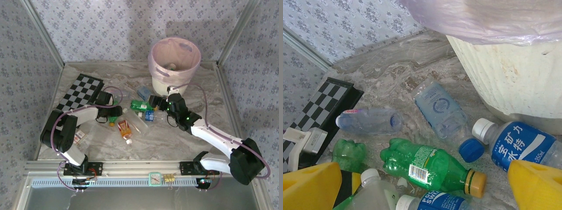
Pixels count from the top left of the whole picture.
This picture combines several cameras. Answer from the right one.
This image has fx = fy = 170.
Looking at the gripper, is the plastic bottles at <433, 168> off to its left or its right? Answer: right
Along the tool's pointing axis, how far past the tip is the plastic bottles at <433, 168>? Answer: 96 millimeters
